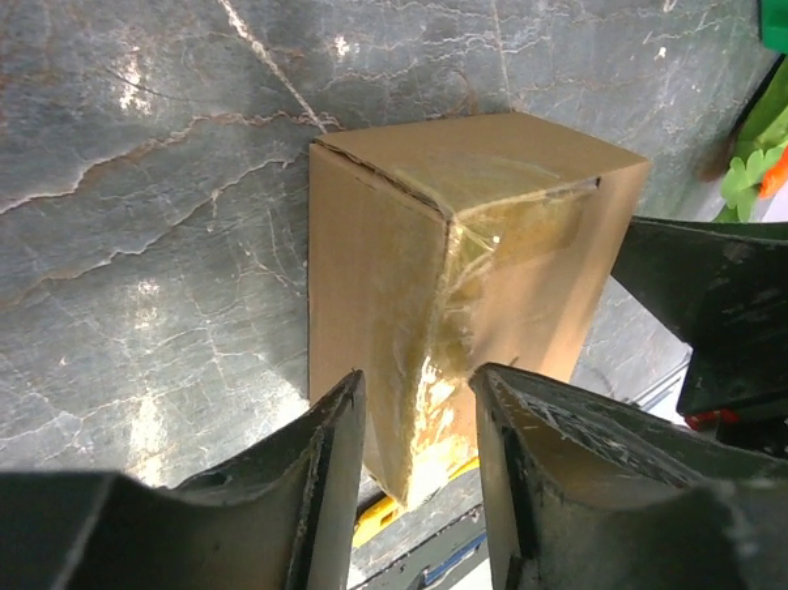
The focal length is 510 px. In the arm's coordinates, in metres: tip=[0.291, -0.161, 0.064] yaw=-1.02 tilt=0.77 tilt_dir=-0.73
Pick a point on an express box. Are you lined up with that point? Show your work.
Express box: at (510, 222)
Where the gripper would land if lowered straight down: (412, 377)
Offset right in the image ≈ 0.027 m
Offset up in the image ≈ 0.043 m
Image right, in the arm's axes = (cos(yaw), sin(yaw)) = (cos(-1.02), sin(-1.02)) = (0.523, -0.852)
Image up, in the arm's axes = (-sin(yaw), cos(yaw)) = (0.852, 0.523)
Move = offset right · image right + offset up · image up = 0.027 · (0.523, -0.852) + 0.043 · (0.852, 0.523) = (0.051, -0.001) m
Goal = tip + move = (0.291, -0.161) + (0.051, -0.001) = (0.342, -0.162) m
Distance to move = √(0.051² + (-0.001)²) = 0.051 m
Lined up (within 0.02 m)? 0.051 ≥ 0.02, so no
